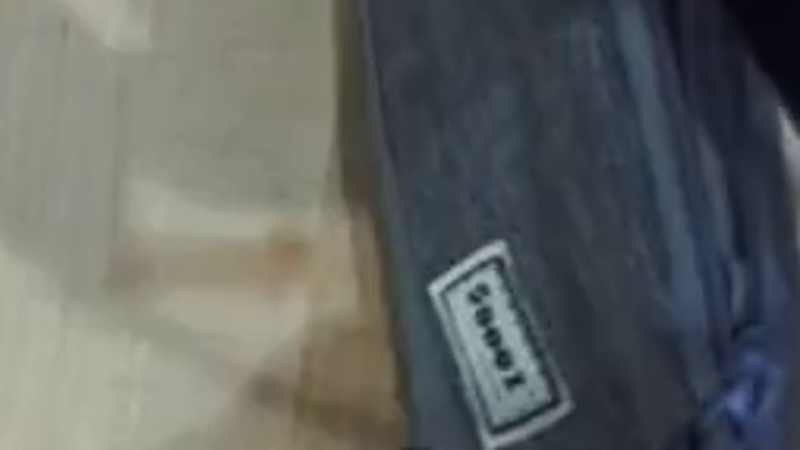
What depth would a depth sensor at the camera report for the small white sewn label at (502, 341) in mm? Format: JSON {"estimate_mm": 218}
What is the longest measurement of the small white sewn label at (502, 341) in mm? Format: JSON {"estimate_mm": 37}
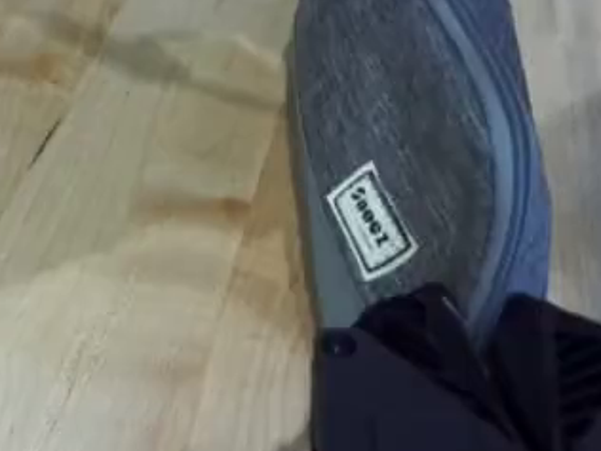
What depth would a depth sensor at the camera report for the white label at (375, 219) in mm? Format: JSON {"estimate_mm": 217}
